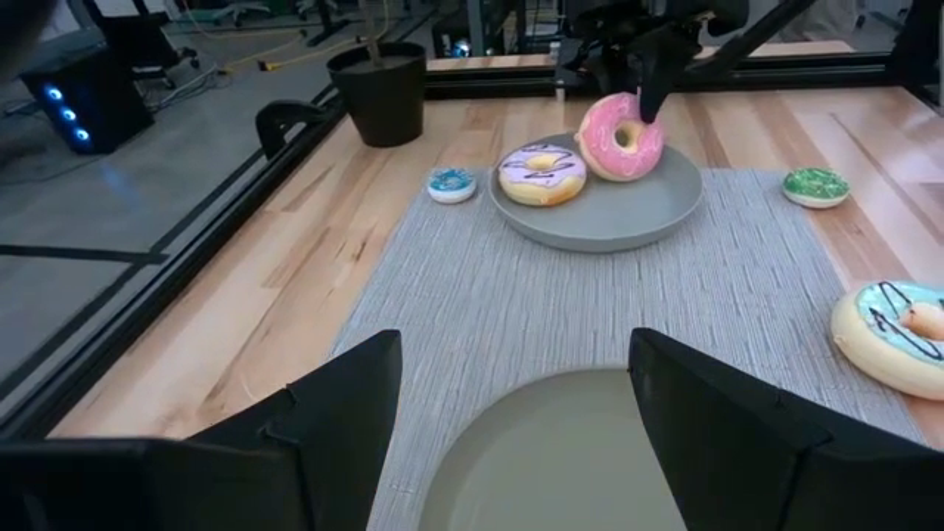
the pink donut at (621, 162) forward separation from the jaw tips along the tool axis = 14.1 inches
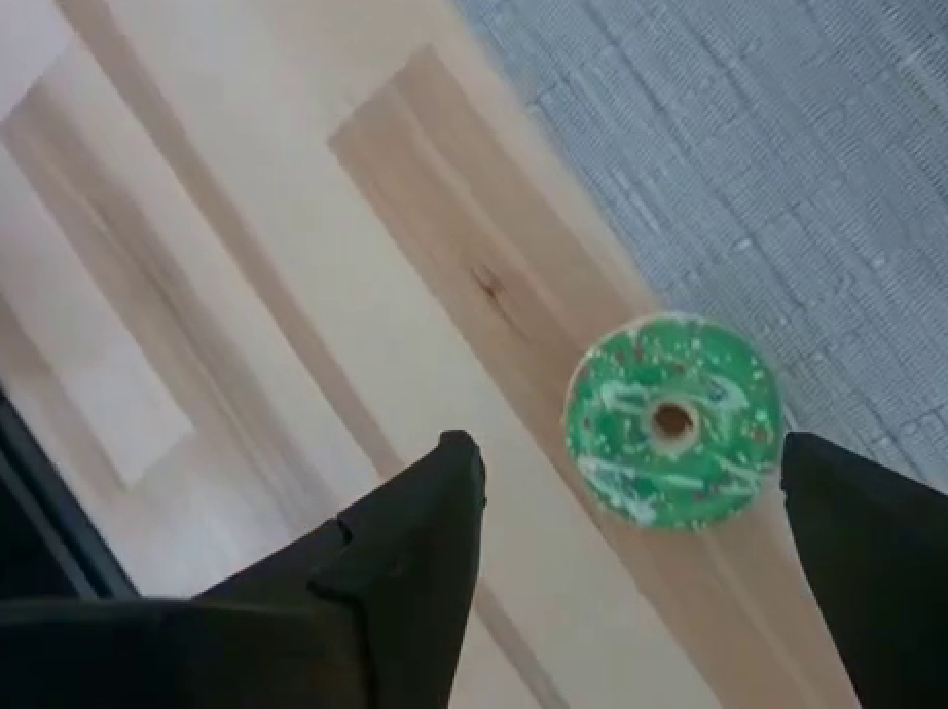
the green donut forward separation from the jaw tips along the tool axis = 1.4 inches
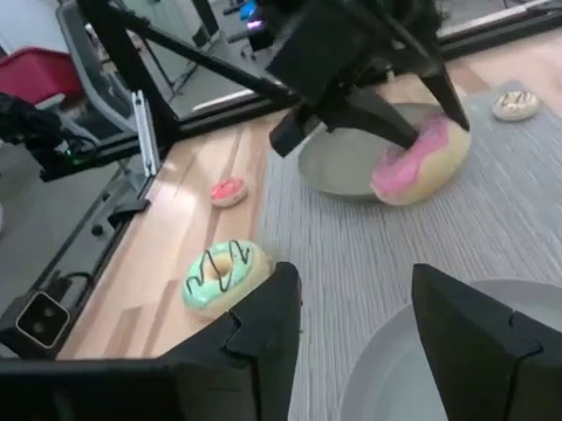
the plate at (391, 393) forward separation from the jaw tips along the tool axis = 3.5 inches
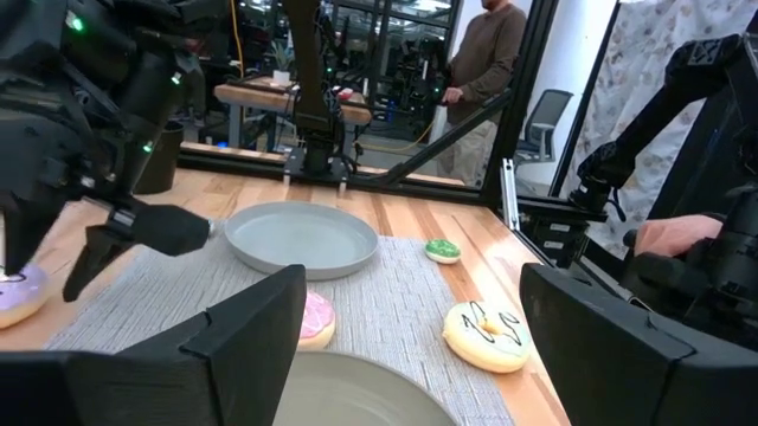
the white-lilac donut at (25, 294) forward separation from the jaw tips along the tool axis = 6.4 inches
